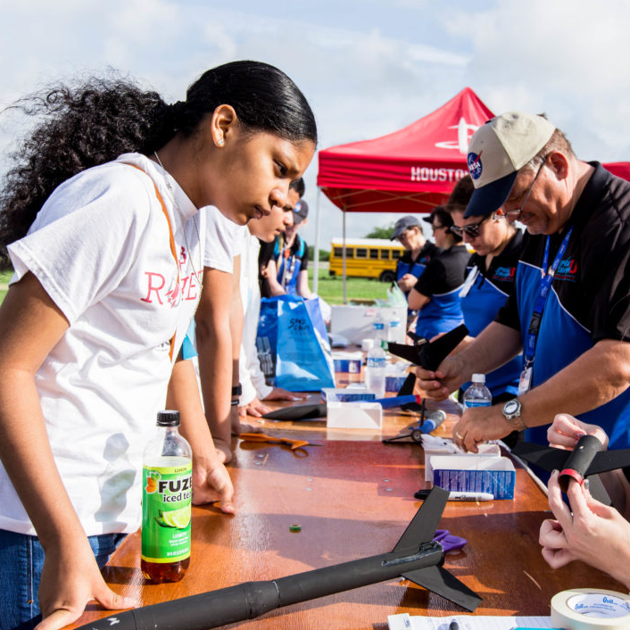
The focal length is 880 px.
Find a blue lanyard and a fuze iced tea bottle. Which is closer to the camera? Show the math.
Blue lanyard: at (542, 296), depth ≈ 218.6 cm
Fuze iced tea bottle: at (165, 502), depth ≈ 122.8 cm
Depths: 122.8 < 218.6
Closer to the camera: fuze iced tea bottle
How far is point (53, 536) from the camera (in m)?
1.12
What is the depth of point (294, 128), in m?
1.35
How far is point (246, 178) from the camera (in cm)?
132.3
